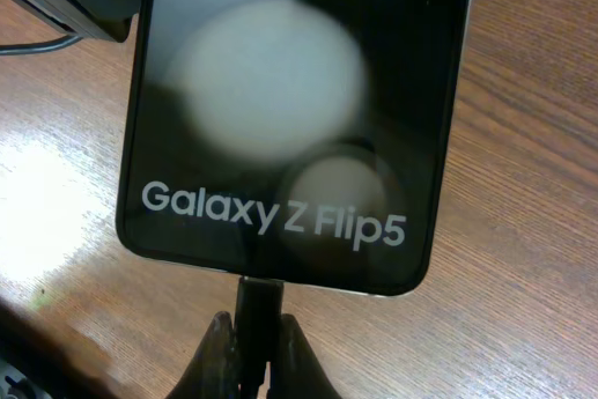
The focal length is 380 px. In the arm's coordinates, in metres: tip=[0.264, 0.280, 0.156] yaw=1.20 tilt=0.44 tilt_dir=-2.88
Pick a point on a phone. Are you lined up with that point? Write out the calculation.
Phone: at (295, 78)
Going straight down, the gripper lands at: (261, 332)
Error right in the picture ≈ 0.010 m
Error up in the picture ≈ 0.061 m
Picture right, in the arm's axes = (cos(yaw), sin(yaw)) = (cos(1.20), sin(1.20)) = (0.362, 0.932)
Picture up, in the arm's axes = (-sin(yaw), cos(yaw)) = (-0.932, 0.362)
Move = error right × picture right + error up × picture up = 0.010 × (0.362, 0.932) + 0.061 × (-0.932, 0.362) = (-0.053, 0.031) m
Target = tip + move = (0.264, 0.280) + (-0.053, 0.031) = (0.211, 0.311) m
Length of the move = √((-0.053)² + 0.031²) = 0.061 m
Lined up (within 0.02 m)? 0.061 ≥ 0.02, so no
